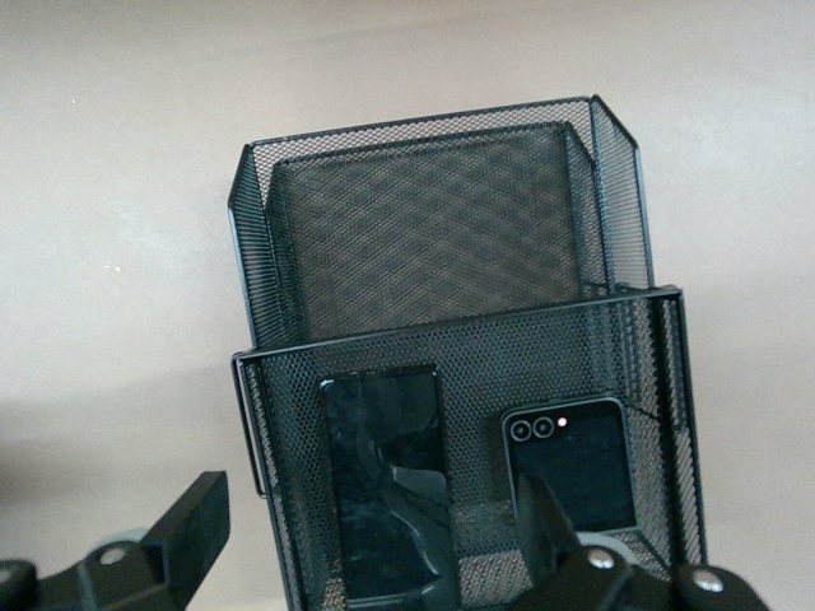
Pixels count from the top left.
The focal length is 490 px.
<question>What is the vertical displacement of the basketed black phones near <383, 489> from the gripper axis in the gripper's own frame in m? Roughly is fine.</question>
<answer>0.06 down</answer>
